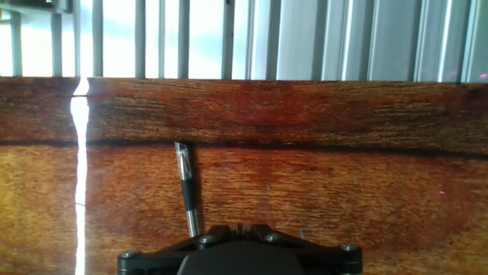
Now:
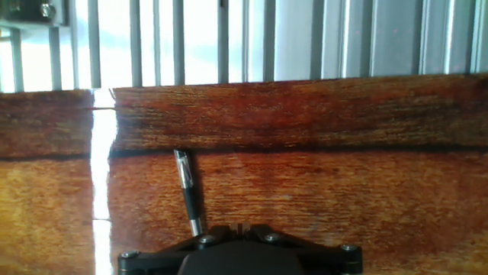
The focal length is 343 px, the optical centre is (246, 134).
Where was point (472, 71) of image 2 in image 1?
[463, 81]
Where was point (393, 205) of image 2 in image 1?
[381, 204]
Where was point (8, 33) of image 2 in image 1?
[9, 17]
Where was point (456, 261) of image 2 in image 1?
[435, 259]
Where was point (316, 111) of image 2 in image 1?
[315, 112]
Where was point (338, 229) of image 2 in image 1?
[329, 225]
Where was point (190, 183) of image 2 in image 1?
[188, 175]
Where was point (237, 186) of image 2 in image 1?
[235, 180]
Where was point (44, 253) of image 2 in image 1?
[34, 238]
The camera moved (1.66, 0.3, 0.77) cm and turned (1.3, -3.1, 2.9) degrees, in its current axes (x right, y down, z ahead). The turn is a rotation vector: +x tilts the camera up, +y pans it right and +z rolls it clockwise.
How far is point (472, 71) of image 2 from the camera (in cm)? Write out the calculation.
Same point in image 1: (463, 81)
Lens distortion: small
Corrected for the turn = (463, 81) rotated by (-1.3, 3.1, -2.9) degrees = (486, 75)
Parallax in x = 486 - 472 = 14 px
Pixels from centre = 486 - 246 = 240 px
Depth = (focal length · move right - pixels from centre · move ahead) / parallax = (343 · 1.66 - 240 · 0.77) / 14 = (569.38 - 184.8) / 14 = 384.58 / 14 = 27.5 cm
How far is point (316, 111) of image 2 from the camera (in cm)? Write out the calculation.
Same point in image 1: (315, 112)
Lens distortion: small
Corrected for the turn = (315, 112) rotated by (-1.3, 3.1, -2.9) degrees = (333, 116)
Parallax in x = 333 - 316 = 17 px
Pixels from centre = 333 - 246 = 87 px
Depth = (focal length · move right - pixels from centre · move ahead) / parallax = (343 · 1.66 - 87 · 0.77) / 17 = (569.38 - 66.99) / 17 = 502.39 / 17 = 29.6 cm
